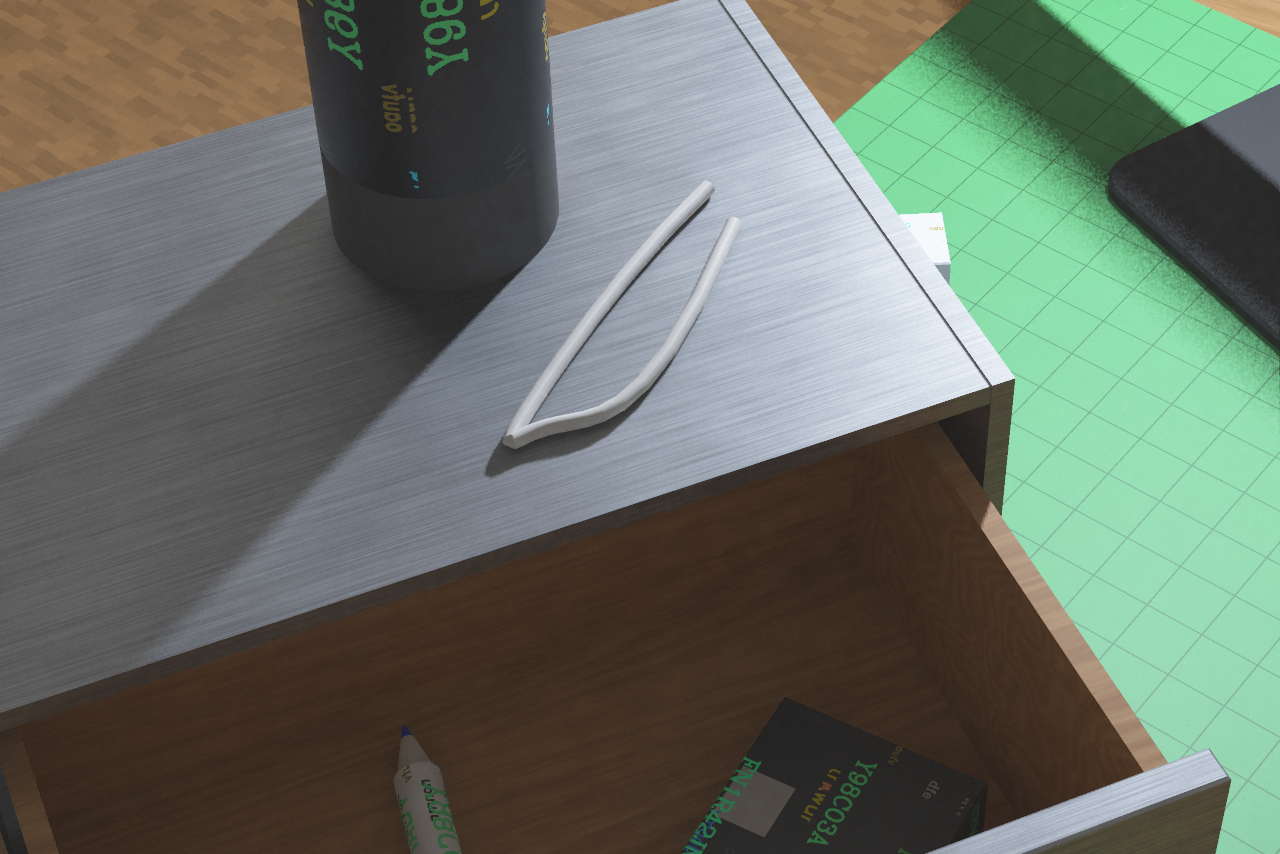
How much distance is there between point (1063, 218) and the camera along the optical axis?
153.8cm

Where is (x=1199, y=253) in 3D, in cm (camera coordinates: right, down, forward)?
(30.5, -9.5, 150.1)

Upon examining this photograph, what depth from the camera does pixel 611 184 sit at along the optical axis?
922 mm

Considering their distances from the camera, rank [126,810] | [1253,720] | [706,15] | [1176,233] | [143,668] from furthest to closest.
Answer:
[1176,233]
[1253,720]
[706,15]
[126,810]
[143,668]

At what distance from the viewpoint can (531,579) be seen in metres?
0.933

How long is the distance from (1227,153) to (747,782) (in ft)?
2.550

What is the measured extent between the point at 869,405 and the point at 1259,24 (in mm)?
1285

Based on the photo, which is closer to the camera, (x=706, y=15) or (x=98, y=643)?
(x=98, y=643)

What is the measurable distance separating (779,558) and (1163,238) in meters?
0.603

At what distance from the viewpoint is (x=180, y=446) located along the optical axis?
0.845 metres

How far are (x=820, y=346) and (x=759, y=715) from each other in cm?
14.6

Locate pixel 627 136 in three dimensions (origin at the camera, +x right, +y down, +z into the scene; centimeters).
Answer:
(-0.4, -9.9, 93.8)

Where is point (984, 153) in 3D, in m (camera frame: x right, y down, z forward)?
(0.198, -0.157, 1.577)

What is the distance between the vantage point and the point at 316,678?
3.031 feet

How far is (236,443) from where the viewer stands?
2.774 ft

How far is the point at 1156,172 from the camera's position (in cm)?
154.7

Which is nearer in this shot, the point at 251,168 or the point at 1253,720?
the point at 251,168

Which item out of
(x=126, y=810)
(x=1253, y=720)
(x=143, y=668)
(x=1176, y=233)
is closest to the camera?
(x=143, y=668)

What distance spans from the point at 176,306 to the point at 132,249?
1.28 inches

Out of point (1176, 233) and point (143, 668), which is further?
point (1176, 233)

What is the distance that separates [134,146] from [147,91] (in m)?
0.079

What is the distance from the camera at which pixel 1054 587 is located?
1.356 m

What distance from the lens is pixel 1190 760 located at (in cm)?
76.6
